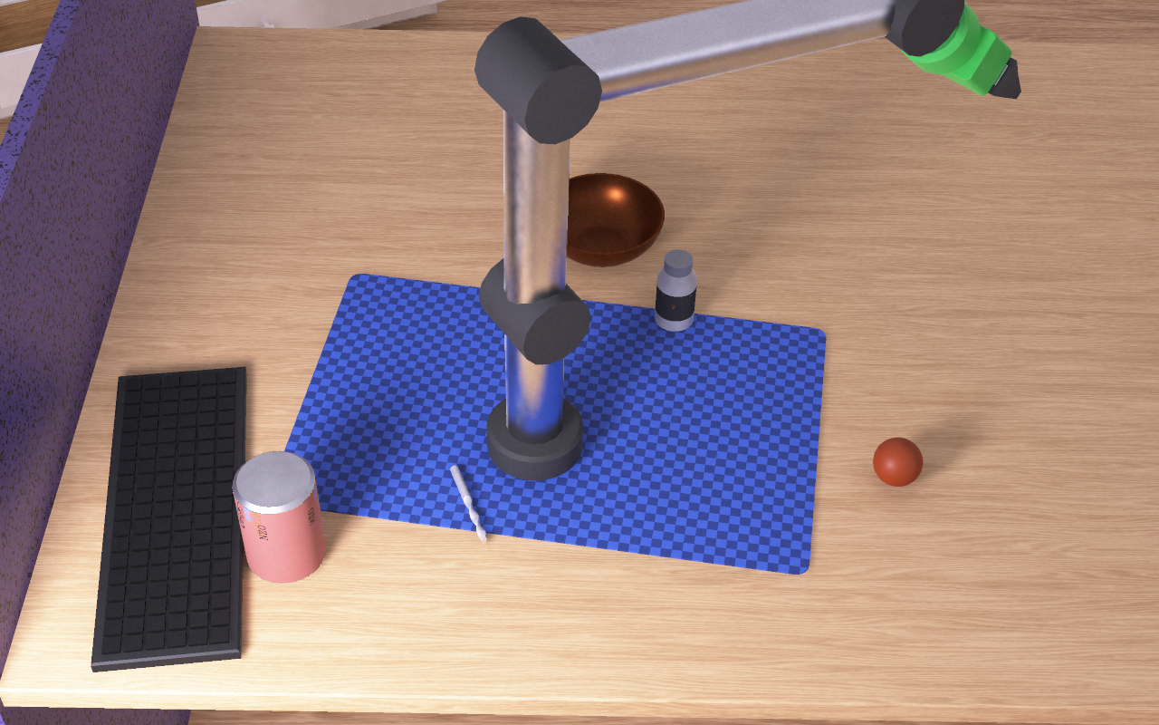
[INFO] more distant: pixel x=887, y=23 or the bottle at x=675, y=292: The bottle at x=675, y=292.
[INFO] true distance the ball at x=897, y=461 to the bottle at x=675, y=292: 0.30m.
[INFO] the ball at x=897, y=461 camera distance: 1.60m.
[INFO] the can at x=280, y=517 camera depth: 1.46m.
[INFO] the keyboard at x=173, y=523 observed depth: 1.56m.
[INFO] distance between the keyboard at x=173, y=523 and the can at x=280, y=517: 0.16m.
